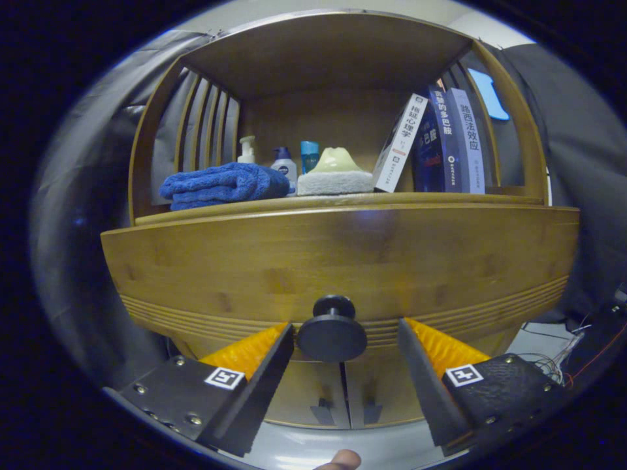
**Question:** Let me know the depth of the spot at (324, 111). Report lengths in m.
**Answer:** 0.491

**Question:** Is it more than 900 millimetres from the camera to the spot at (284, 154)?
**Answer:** no

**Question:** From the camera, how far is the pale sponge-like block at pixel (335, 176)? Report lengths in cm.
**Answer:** 17.8

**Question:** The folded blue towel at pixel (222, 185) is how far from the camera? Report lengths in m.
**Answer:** 0.251

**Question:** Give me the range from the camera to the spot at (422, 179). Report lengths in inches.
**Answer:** 16.0

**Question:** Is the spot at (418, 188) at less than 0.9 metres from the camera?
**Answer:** yes

